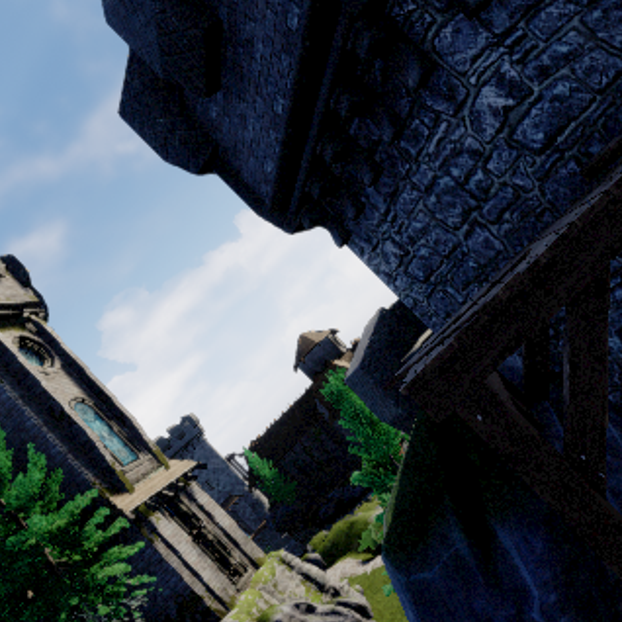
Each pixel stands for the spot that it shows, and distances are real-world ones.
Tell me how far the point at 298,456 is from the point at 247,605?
4190cm

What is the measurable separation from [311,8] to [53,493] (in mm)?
20190

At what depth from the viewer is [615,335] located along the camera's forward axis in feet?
22.5

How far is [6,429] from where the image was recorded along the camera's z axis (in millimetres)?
26661

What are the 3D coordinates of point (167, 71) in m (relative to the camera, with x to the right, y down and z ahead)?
(-1.92, -3.25, 8.67)

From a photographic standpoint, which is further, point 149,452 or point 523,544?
point 149,452

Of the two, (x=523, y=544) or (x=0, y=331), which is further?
(x=0, y=331)

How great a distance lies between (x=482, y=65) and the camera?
19.2ft

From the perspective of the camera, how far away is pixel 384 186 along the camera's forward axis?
837 centimetres

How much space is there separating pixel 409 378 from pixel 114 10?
6805mm

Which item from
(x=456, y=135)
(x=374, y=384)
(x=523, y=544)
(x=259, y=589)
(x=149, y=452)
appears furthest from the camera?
(x=149, y=452)

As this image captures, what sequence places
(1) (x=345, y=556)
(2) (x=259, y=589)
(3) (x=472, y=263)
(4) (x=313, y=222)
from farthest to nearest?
(1) (x=345, y=556)
(2) (x=259, y=589)
(4) (x=313, y=222)
(3) (x=472, y=263)

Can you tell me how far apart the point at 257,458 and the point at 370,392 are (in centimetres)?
5649

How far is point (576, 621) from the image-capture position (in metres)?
5.60

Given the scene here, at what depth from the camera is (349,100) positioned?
23.3 ft

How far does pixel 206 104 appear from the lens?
31.5 ft

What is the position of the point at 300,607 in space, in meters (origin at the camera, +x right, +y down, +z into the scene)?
(-0.35, 11.89, 25.12)

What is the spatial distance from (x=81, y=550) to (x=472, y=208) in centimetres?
1804

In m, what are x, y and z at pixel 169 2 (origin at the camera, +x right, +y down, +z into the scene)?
(-1.67, -3.69, 7.65)

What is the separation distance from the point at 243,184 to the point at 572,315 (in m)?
7.20

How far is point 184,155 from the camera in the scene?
10519 millimetres

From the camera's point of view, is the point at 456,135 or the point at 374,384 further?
the point at 374,384

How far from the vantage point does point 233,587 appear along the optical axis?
88.6 ft
